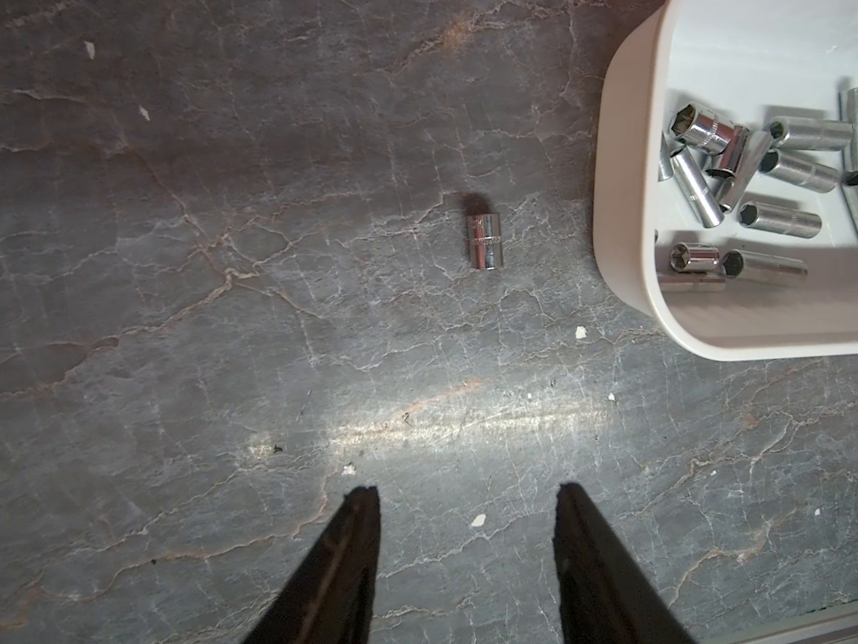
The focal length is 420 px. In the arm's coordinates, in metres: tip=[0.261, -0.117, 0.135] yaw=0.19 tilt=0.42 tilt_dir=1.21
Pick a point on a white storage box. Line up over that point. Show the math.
White storage box: pixel (790, 17)
Where the gripper would land: (409, 344)
Offset right in the picture ≈ 0.197 m
Offset up in the picture ≈ 0.159 m
Picture right, in the arm's axes = (cos(yaw), sin(yaw)) = (cos(0.19), sin(0.19)) = (0.982, 0.189)
Picture up, in the arm's axes = (-sin(yaw), cos(yaw)) = (-0.189, 0.982)
Move = offset right * picture right + offset up * picture up = 0.197 * (0.982, 0.189) + 0.159 * (-0.189, 0.982) = (0.163, 0.193) m
Target = tip + move = (0.261, -0.117) + (0.163, 0.193) = (0.424, 0.076) m
Distance to move = sqrt(0.163^2 + 0.193^2) = 0.253 m
Lined up before the move (within 0.02 m)? 0.253 >= 0.02, so no
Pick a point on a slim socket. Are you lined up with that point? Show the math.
Slim socket: pixel (761, 216)
Where the gripper would land: (409, 344)
Offset right in the picture ≈ 0.204 m
Offset up in the picture ≈ 0.063 m
Picture right, in the arm's axes = (cos(yaw), sin(yaw)) = (cos(0.19), sin(0.19)) = (0.982, 0.189)
Picture up, in the arm's axes = (-sin(yaw), cos(yaw)) = (-0.189, 0.982)
Move = offset right * picture right + offset up * picture up = 0.204 * (0.982, 0.189) + 0.063 * (-0.189, 0.982) = (0.188, 0.100) m
Target = tip + move = (0.261, -0.117) + (0.188, 0.100) = (0.449, -0.017) m
Distance to move = sqrt(0.188^2 + 0.100^2) = 0.213 m
Lined up (within 0.02 m)? 0.213 >= 0.02, so no
